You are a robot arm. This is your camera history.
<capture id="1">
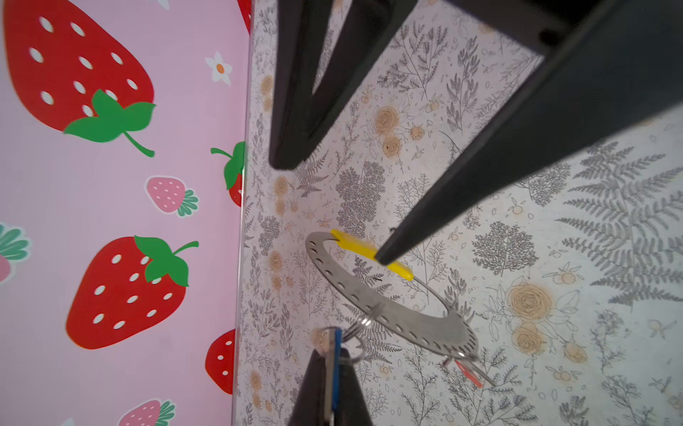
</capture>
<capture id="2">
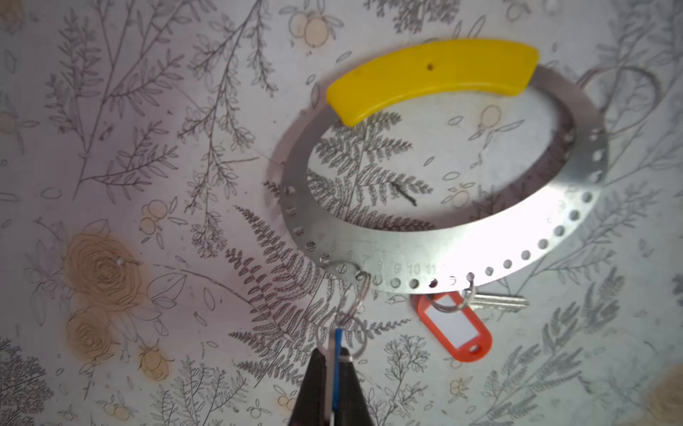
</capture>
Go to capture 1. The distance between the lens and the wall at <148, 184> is 0.44m.
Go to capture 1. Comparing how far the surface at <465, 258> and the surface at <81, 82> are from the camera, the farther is the surface at <81, 82>.
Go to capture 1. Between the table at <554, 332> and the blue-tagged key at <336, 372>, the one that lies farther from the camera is the table.
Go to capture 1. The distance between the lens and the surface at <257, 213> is 0.54m.
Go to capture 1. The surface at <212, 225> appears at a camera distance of 0.54m.
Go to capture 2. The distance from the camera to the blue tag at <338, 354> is 0.09m.
